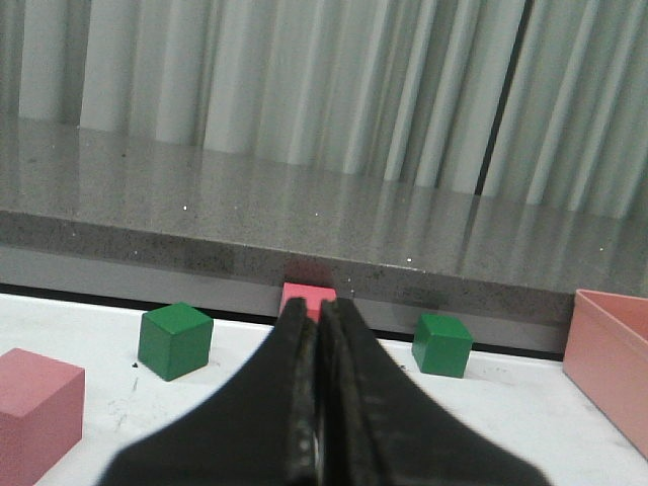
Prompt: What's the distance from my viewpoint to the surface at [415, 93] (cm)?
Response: 116.2 cm

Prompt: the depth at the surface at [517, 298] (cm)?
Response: 60.3 cm

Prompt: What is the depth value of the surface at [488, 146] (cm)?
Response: 122.6 cm

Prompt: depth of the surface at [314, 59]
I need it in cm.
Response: 110.4 cm

